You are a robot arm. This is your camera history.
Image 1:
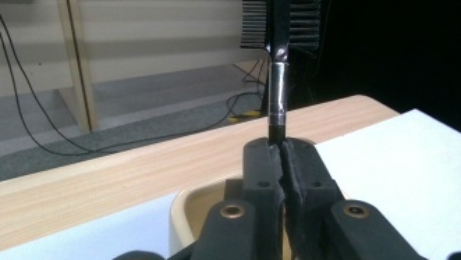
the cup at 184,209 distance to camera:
0.12 m
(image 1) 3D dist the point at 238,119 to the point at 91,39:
0.82 m
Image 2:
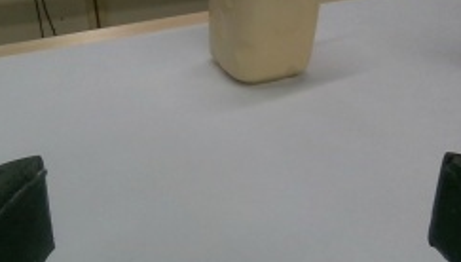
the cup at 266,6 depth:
0.34 m
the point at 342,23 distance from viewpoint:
0.53 m
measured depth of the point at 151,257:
0.22 m
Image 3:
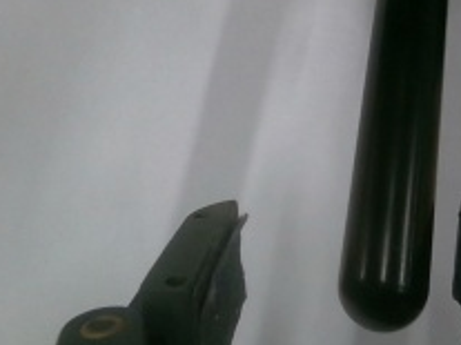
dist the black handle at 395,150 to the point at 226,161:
0.09 m
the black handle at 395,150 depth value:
0.09 m
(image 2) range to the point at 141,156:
0.29 m
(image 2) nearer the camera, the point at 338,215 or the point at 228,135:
the point at 338,215
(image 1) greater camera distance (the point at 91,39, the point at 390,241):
the point at 91,39
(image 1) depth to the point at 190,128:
1.58 m
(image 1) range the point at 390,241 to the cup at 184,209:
0.08 m
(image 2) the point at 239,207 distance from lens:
0.25 m
